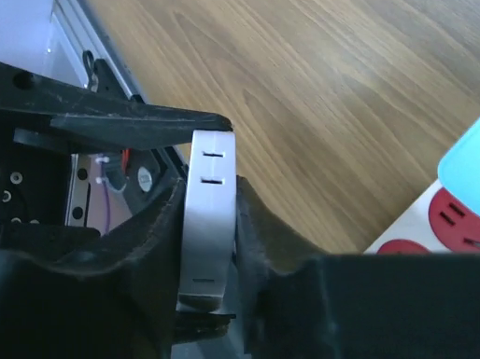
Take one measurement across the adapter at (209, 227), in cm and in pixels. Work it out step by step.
Real span ≈ 6.5 cm
Edges: (204, 310), (215, 131)
Span in the image = √((215 − 204)² + (310 − 131)²) = 179 px
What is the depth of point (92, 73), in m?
0.506
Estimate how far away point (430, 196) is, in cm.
17.7
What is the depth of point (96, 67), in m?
0.493
